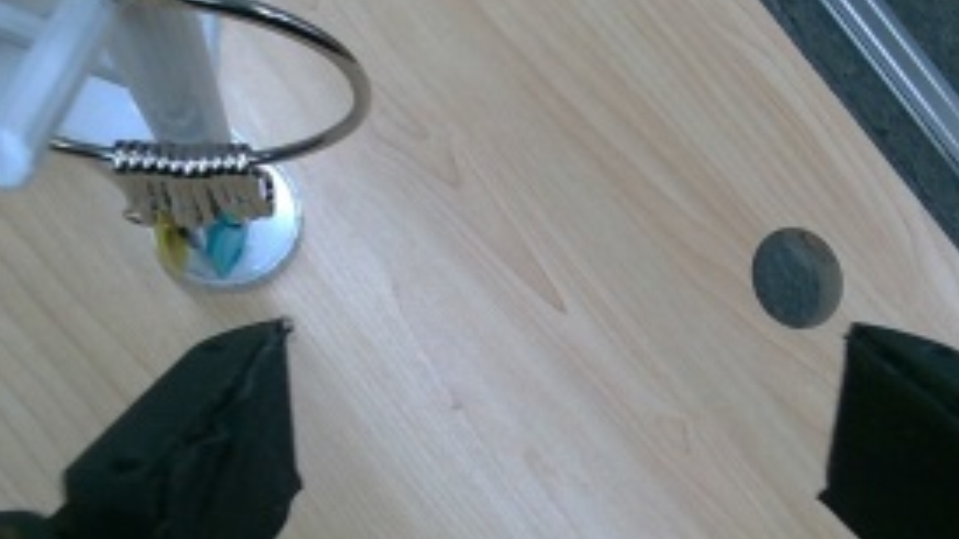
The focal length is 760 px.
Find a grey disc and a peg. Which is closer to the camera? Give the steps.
Grey disc: pixel (796, 278), depth ≈ 36.8 cm
Peg: pixel (43, 92), depth ≈ 9.7 cm
Compare the depths: 9.7 < 36.8
Closer: peg
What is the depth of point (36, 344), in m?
0.283
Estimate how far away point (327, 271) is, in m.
0.313
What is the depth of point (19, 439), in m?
0.277
